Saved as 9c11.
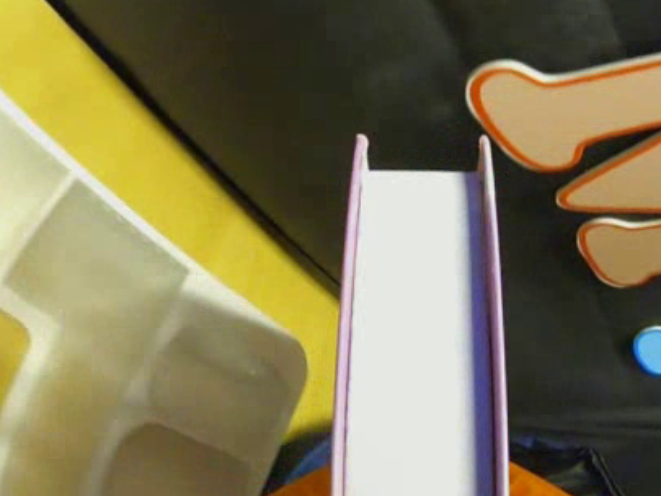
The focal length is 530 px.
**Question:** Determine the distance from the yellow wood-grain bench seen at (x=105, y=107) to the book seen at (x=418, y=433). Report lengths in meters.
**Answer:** Roughly 0.486 m in a straight line.

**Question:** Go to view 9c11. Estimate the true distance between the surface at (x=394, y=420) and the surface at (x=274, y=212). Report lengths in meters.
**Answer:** Roughly 0.459 m.

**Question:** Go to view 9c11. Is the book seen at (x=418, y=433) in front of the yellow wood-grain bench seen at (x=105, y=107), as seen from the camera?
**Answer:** yes

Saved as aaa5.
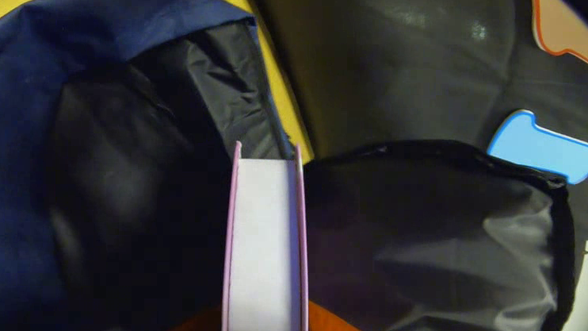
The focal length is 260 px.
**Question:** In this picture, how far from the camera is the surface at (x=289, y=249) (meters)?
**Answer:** Depth: 0.089 m.

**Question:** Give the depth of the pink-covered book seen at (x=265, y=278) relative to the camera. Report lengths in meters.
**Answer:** That's 0.082 m.

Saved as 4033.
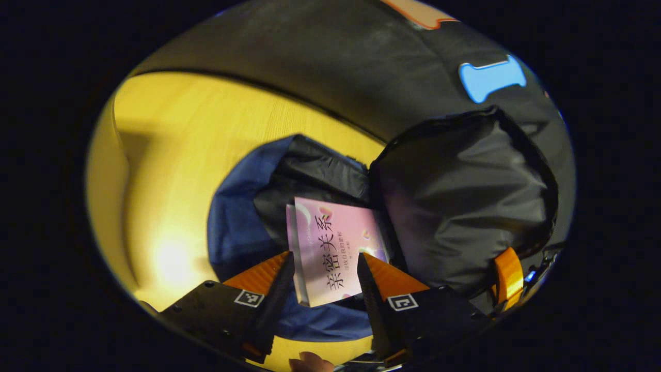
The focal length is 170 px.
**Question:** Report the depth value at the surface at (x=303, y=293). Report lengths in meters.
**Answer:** Approximately 0.139 m.

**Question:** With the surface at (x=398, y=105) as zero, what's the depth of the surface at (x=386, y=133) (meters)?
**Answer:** Close to 0.127 m.

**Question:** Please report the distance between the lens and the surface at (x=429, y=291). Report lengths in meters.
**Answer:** The depth is 0.065 m.

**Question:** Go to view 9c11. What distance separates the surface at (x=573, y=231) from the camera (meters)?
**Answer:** Depth: 0.404 m.

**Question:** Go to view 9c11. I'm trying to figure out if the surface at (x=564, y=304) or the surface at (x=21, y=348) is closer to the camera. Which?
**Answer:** The surface at (x=21, y=348) is in front.

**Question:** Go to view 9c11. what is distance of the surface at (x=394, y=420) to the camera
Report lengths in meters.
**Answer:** Depth: 0.095 m.

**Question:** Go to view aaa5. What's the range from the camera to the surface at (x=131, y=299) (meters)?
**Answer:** Approximately 0.087 m.

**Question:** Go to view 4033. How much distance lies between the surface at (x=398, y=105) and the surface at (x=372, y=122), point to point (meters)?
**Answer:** Somewhere around 0.096 m.

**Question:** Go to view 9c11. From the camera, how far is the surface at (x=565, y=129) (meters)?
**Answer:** That's 0.307 m.

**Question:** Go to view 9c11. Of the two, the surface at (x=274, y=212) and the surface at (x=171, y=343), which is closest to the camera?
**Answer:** The surface at (x=171, y=343), I think.

